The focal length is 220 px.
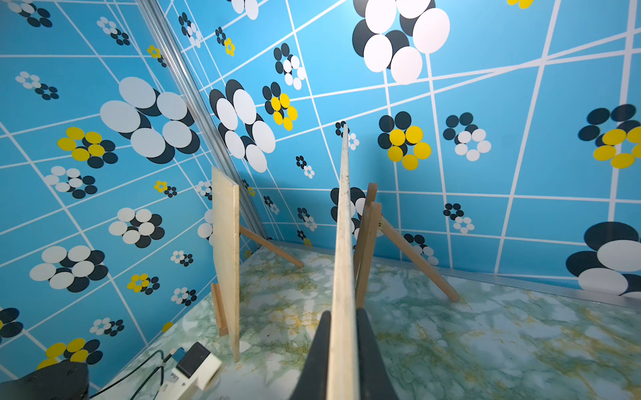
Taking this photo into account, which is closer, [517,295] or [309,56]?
[517,295]

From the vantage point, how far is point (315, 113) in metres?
0.524

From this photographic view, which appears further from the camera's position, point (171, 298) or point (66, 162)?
point (171, 298)

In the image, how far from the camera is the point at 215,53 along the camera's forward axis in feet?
1.973

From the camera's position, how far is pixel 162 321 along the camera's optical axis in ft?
2.134

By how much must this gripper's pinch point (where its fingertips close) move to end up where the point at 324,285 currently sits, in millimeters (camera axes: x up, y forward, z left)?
(-160, 465, 23)

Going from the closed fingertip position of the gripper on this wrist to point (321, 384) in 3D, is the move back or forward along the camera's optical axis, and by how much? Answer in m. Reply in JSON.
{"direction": "back", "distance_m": 0.036}

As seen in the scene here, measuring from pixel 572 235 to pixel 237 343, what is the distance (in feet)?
1.924

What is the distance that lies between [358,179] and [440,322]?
1.028ft

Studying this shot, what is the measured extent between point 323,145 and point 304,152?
67 millimetres

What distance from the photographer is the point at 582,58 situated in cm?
28.2

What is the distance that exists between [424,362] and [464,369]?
54mm

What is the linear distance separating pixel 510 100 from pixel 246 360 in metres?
0.634

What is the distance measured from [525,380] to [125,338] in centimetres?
86.1

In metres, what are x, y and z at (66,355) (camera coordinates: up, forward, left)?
(-0.338, 0.510, 0.607)

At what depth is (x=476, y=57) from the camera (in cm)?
33.5

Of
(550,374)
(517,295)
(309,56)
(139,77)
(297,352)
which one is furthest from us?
(139,77)

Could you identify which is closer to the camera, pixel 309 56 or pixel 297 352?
pixel 297 352

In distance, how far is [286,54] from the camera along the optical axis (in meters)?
0.495

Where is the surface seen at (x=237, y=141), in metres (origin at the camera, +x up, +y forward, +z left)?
(0.164, 0.715, 0.305)

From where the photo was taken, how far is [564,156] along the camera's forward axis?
0.329 m

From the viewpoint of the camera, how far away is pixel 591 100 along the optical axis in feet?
0.960

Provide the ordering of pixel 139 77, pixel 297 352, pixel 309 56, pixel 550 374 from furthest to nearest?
pixel 139 77 > pixel 309 56 > pixel 550 374 > pixel 297 352

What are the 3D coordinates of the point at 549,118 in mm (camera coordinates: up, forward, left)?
(104, 322, -311)

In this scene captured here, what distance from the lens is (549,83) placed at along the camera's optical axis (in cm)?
30.7

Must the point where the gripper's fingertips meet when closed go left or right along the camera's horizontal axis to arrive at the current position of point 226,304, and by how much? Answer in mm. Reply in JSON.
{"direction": "left", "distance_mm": 230}

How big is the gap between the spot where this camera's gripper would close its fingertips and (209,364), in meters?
0.294
